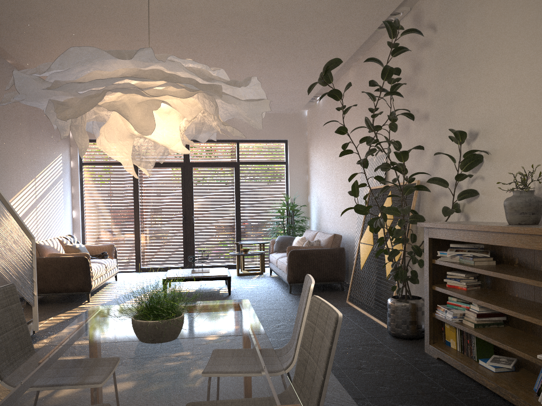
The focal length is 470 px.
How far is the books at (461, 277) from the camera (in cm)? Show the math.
Endpoints: (447, 273), (475, 278)
True size ≈ 24.7 cm
Apparent size = √((475 − 447)² + (278 − 273)²) = 28 px
Distance = focal length × true size / apparent size = 470 × 24.7 / 28 = 414.6 cm
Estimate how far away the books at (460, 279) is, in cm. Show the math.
Endpoints: (444, 279), (477, 281)
True size ≈ 28.3 cm
Apparent size = √((477 − 444)² + (281 − 279)²) = 33 px
Distance = focal length × true size / apparent size = 470 × 28.3 / 33 = 403.1 cm
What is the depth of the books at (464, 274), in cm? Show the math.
Endpoints: (447, 272), (478, 275)
True size ≈ 26.6 cm
Apparent size = √((478 − 447)² + (275 − 272)²) = 31 px
Distance = focal length × true size / apparent size = 470 × 26.6 / 31 = 403.3 cm
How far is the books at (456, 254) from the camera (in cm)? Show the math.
Endpoints: (437, 254), (474, 254)
True size ≈ 31.1 cm
Apparent size = 474 − 437 = 37 px
Distance = focal length × true size / apparent size = 470 × 31.1 / 37 = 395.1 cm
